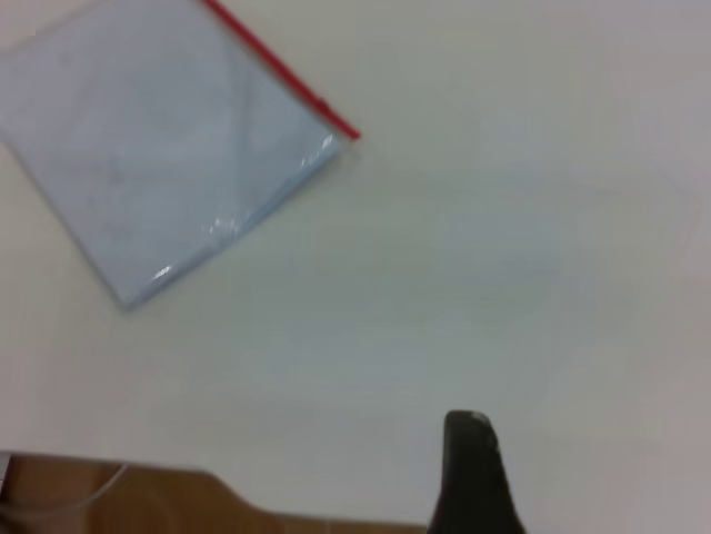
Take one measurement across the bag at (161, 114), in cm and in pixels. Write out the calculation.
True span: about 23.5 cm
Edge pixels: (45, 198), (262, 42)
Apparent span = sqrt((262 - 45)^2 + (198 - 42)^2) = 267 px
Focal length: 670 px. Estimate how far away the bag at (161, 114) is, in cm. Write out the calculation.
Depth = focal length * true span / apparent span = 670 * 23.5 / 267 = 59.0 cm
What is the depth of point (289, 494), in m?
0.46
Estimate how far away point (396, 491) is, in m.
0.46
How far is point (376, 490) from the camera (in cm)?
45.8
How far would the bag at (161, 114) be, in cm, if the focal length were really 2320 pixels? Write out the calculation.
Depth = focal length * true span / apparent span = 2320 * 23.5 / 267 = 204.2 cm
